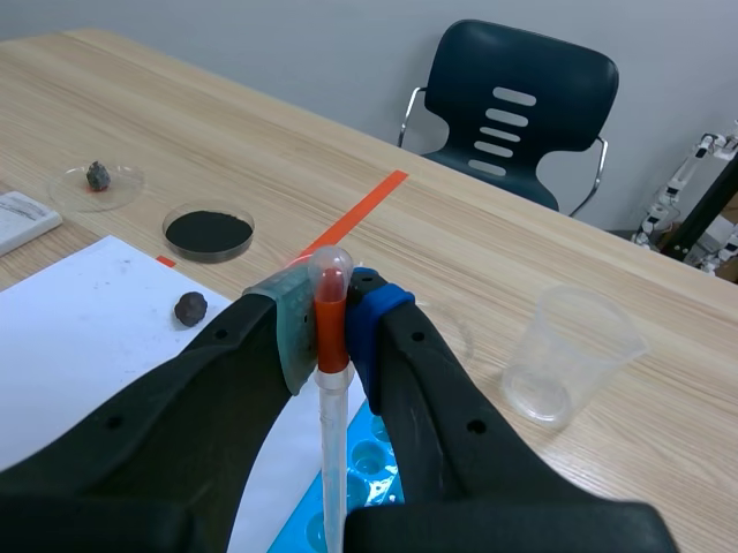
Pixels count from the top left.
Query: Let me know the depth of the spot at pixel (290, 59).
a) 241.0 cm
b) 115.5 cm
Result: b
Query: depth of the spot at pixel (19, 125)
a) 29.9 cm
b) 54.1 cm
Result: b
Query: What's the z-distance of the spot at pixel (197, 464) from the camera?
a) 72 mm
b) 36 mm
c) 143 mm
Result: a
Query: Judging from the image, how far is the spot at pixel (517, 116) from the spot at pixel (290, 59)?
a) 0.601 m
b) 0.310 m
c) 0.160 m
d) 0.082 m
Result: a
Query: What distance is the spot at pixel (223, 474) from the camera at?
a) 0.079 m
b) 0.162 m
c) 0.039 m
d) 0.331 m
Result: a
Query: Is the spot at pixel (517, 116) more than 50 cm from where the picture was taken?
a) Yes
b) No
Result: a
